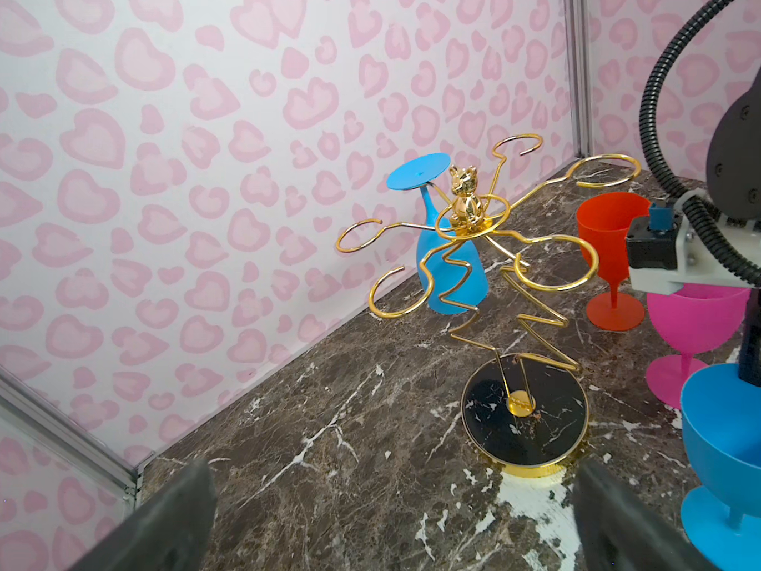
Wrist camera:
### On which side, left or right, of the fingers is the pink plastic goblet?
Right, that's it.

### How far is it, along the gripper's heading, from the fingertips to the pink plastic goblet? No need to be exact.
0.23m.

